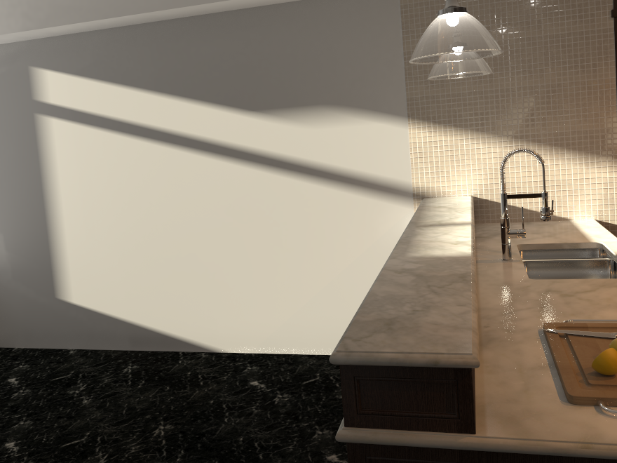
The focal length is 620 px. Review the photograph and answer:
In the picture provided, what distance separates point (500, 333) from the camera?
201 cm

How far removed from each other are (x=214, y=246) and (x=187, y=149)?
0.74 m

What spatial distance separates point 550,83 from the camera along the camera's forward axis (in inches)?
151

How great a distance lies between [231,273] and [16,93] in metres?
2.25

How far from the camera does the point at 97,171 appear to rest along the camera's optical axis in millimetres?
4730

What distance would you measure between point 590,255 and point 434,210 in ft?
2.71

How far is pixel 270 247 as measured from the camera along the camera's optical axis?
447 cm

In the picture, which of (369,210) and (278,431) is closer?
(278,431)

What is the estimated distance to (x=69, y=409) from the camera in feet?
12.8

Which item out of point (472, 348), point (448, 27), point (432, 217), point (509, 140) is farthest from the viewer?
point (509, 140)

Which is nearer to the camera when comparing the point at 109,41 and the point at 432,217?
the point at 432,217

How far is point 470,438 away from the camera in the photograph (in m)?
1.39

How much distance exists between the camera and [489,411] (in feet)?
4.91

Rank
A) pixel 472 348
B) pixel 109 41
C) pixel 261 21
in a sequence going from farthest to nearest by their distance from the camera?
pixel 109 41
pixel 261 21
pixel 472 348

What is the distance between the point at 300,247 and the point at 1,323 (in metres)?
2.72

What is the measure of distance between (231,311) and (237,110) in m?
1.48

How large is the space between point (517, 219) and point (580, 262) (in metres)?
1.01

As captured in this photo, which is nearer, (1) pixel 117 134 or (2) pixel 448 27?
(2) pixel 448 27

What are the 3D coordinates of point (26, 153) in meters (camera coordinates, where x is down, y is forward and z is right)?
(-0.62, 4.86, -2.25)

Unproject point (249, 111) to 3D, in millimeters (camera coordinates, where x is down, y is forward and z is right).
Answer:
(-853, 4338, -420)

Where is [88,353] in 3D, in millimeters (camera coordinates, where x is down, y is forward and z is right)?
(959, 4931, -1739)

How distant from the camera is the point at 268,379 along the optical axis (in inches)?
164

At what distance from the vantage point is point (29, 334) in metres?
5.15
